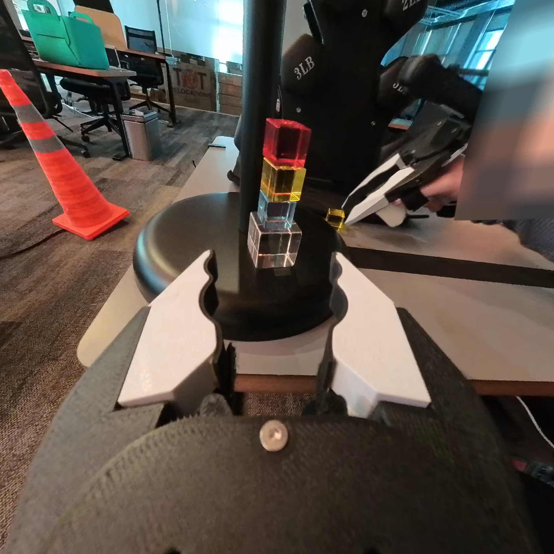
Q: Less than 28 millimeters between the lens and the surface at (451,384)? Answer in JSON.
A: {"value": false}
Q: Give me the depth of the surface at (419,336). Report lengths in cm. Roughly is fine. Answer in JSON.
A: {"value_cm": 8}
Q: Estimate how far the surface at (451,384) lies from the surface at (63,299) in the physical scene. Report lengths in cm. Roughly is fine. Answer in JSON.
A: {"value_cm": 135}
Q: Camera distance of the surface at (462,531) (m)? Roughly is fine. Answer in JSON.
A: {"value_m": 0.04}
